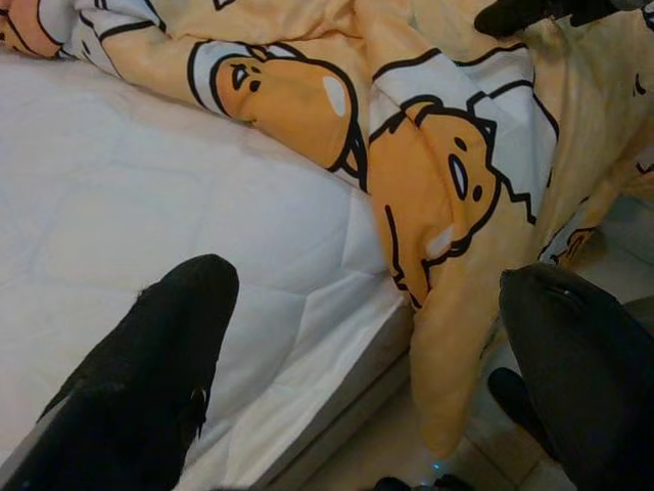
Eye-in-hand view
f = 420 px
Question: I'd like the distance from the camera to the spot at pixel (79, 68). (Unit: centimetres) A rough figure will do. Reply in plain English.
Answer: The spot at pixel (79, 68) sits 43 centimetres from the camera.

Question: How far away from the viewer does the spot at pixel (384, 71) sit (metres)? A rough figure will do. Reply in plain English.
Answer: In this image, the depth of the spot at pixel (384, 71) is roughly 0.32 metres.

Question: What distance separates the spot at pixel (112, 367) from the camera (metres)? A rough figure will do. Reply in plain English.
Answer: The spot at pixel (112, 367) has a depth from the camera of 0.06 metres.

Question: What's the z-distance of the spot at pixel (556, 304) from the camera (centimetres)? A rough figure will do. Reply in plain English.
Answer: The spot at pixel (556, 304) lies at roughly 8 centimetres from the camera.

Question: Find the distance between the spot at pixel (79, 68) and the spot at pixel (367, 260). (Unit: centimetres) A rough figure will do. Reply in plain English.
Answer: Between the spot at pixel (79, 68) and the spot at pixel (367, 260), the distance is 36 centimetres.

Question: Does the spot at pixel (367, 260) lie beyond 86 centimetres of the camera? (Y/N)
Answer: N.

